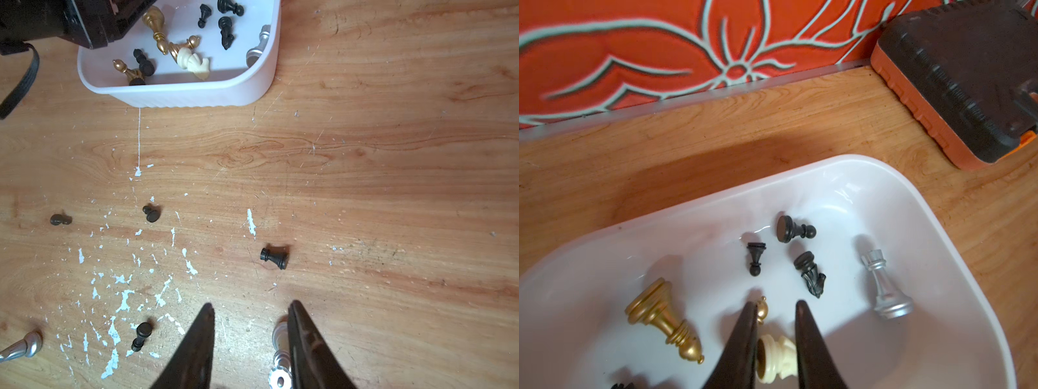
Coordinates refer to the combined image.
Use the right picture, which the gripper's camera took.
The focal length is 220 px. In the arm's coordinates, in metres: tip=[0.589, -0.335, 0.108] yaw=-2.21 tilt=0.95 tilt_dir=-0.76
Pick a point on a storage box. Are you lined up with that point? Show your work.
Storage box: pixel (897, 189)
Going straight down, the gripper lands at: (758, 309)
Error right in the picture ~ 0.094 m
Error up in the picture ~ 0.072 m
Picture right, in the arm's axes = (cos(yaw), sin(yaw)) = (cos(-2.21), sin(-2.21)) = (-0.597, -0.803)
Picture up, in the arm's axes = (-sin(yaw), cos(yaw)) = (0.803, -0.597)
Move = error right * picture right + error up * picture up = 0.094 * (-0.597, -0.803) + 0.072 * (0.803, -0.597) = (0.002, -0.118) m
New position = tip + move = (0.589, -0.335) + (0.002, -0.118) = (0.591, -0.453) m
Length of the move = sqrt(0.002**2 + (-0.118)**2) = 0.118 m
Lined up (within 0.02 m)? 0.118 >= 0.02, so no
